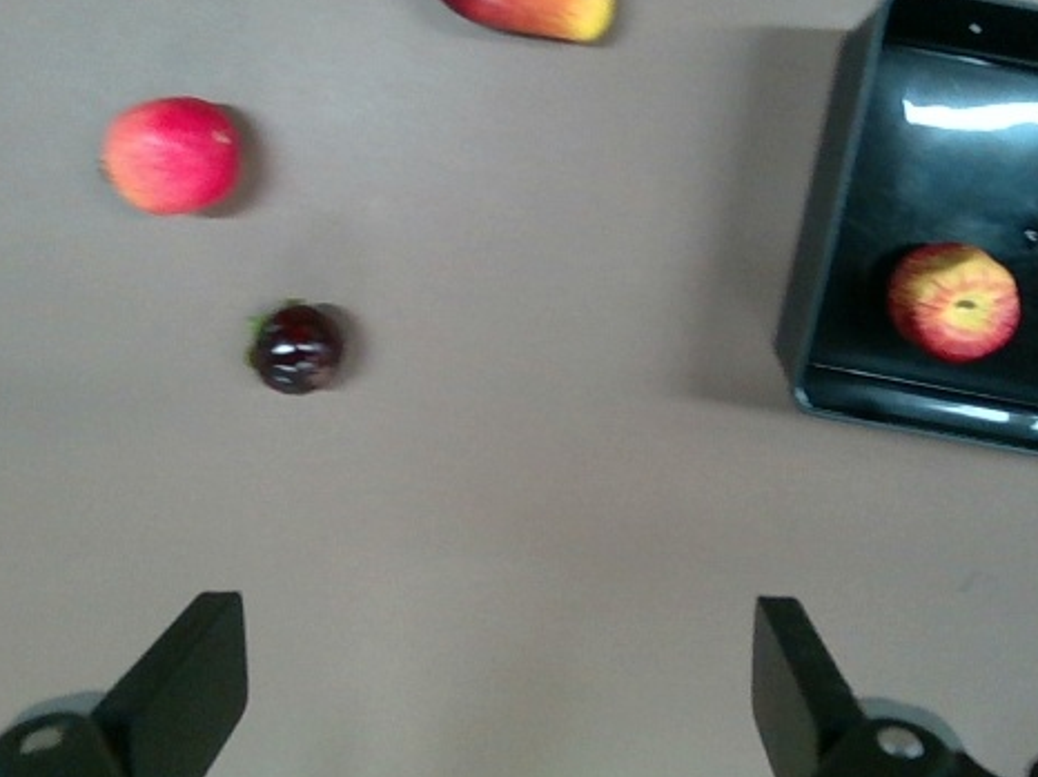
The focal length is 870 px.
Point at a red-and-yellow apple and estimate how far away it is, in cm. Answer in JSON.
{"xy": [172, 148], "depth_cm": 52.3}
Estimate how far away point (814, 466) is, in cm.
60.8
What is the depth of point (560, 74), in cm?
56.7
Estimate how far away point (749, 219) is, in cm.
57.9
